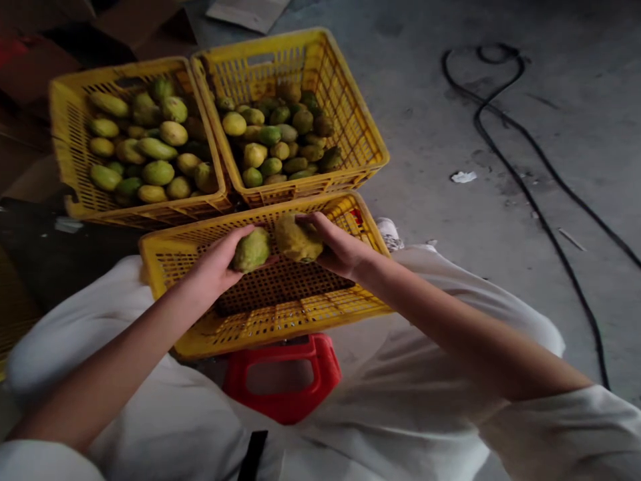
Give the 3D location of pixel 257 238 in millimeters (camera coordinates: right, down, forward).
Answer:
(-81, -3, 253)

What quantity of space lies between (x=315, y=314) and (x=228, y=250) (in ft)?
1.118

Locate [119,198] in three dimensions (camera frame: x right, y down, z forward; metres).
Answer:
(-0.562, -0.159, 0.479)

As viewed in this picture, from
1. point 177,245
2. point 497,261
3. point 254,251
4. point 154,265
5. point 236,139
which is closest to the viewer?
point 254,251

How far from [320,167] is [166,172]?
0.437m

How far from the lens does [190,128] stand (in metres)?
0.472

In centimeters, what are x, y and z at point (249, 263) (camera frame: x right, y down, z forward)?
(-8.8, 3.8, 24.4)

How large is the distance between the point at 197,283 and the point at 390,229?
0.603 meters

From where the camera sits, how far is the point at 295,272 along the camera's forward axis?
66.0cm

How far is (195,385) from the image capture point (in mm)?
280

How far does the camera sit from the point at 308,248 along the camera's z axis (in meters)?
0.252

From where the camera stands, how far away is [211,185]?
447mm

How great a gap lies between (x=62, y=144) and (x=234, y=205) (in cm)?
42.8

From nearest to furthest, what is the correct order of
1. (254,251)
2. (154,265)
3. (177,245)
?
1. (254,251)
2. (154,265)
3. (177,245)

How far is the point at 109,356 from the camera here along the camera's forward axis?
161mm

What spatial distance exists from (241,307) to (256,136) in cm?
66.9

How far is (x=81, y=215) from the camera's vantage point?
361 millimetres

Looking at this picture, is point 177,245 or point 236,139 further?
point 236,139

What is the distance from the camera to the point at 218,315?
0.592m

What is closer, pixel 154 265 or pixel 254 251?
pixel 254 251

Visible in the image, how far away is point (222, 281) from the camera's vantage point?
0.735 feet

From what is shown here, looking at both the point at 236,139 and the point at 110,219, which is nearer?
the point at 110,219

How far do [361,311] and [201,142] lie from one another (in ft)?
2.178
